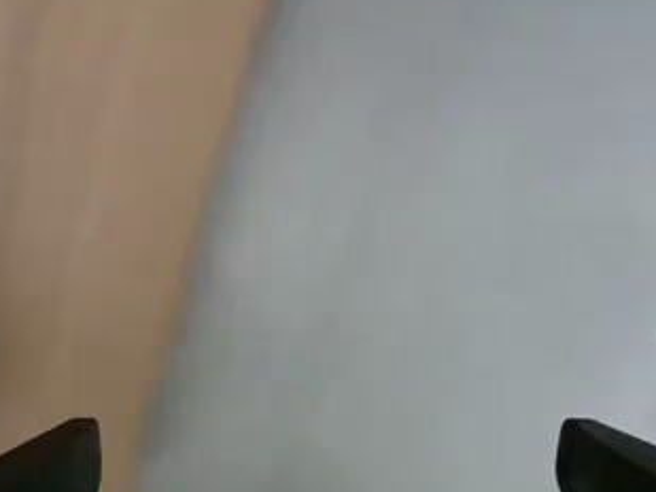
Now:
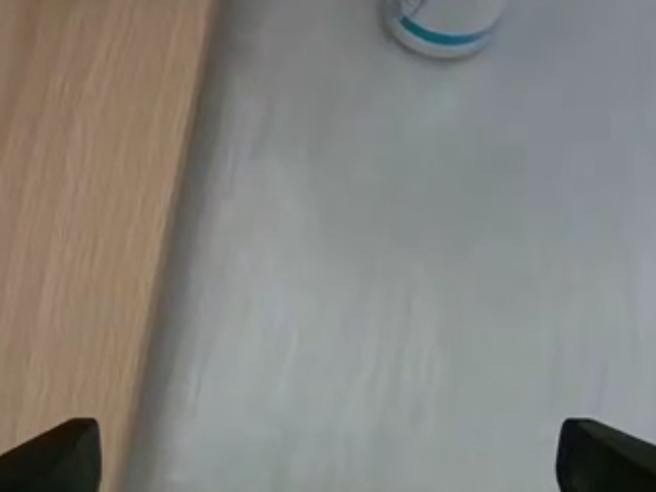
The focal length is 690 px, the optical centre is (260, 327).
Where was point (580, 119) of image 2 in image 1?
out of view
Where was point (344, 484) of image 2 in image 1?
[385, 323]
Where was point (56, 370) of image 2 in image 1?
[120, 166]
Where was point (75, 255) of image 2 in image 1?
[149, 37]
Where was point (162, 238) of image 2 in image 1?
[249, 32]
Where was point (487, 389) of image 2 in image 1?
[539, 247]
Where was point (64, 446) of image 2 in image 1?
on the gripper
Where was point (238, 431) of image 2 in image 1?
[287, 257]
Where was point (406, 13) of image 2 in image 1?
out of view
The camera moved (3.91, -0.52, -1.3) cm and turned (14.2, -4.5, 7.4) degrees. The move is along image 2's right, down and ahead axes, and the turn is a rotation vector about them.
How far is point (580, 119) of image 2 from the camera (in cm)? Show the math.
Same point in image 1: out of view, so can't triangulate
Depth by eye ≈ 30.0 cm
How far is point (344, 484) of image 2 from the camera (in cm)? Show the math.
Same point in image 1: (385, 323)
Lens distortion: small
With the camera's turn undone = (385, 323) rotated by (-14.2, 4.5, -7.4) degrees = (456, 478)
Shift in x = 456 − 344 = 112 px
Pixels from centre = 456 − 260 = 196 px
Depth = (focal length × move right − pixels from centre × move ahead) / shift = (690 × 3.91 − 196 × (-1.3)) / 112 = (2697.9 − (-254.8)) / 112 = 2952.7 / 112 = 26.4 cm
